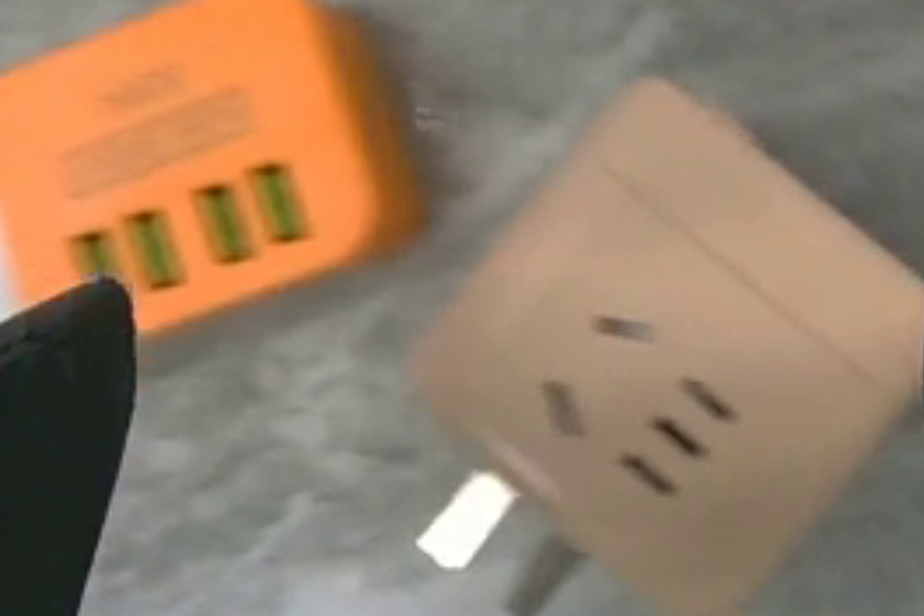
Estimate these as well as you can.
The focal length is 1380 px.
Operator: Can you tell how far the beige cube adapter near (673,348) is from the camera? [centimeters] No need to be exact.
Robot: Depth: 18 cm.
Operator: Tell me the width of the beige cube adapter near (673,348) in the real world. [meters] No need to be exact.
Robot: It's about 0.06 m across.
